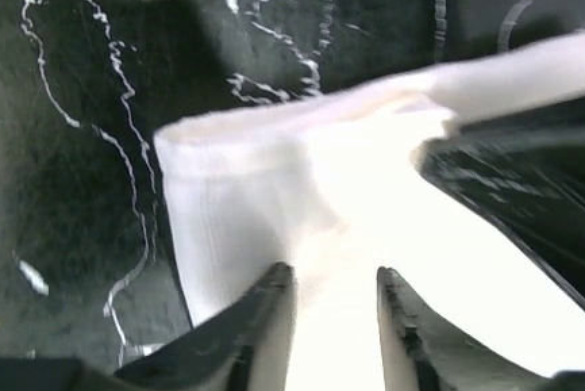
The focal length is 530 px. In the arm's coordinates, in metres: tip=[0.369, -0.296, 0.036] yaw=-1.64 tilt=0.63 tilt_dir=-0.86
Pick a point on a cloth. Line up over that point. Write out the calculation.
Cloth: pixel (311, 184)
Going straight down, the gripper lands at: (322, 263)
Error right in the image ≈ -0.004 m
Error up in the image ≈ 0.025 m
Image right, in the arm's axes = (cos(yaw), sin(yaw)) = (cos(-1.64), sin(-1.64)) = (-0.069, -0.998)
Image up, in the arm's axes = (-sin(yaw), cos(yaw)) = (0.998, -0.069)
Move = error right × image right + error up × image up = -0.004 × (-0.069, -0.998) + 0.025 × (0.998, -0.069) = (0.025, 0.002) m
Target = tip + move = (0.369, -0.296) + (0.025, 0.002) = (0.394, -0.294) m
Distance to move = √(0.025² + 0.002²) = 0.025 m
Lined up before the move (within 0.02 m)? 0.025 ≥ 0.02, so no
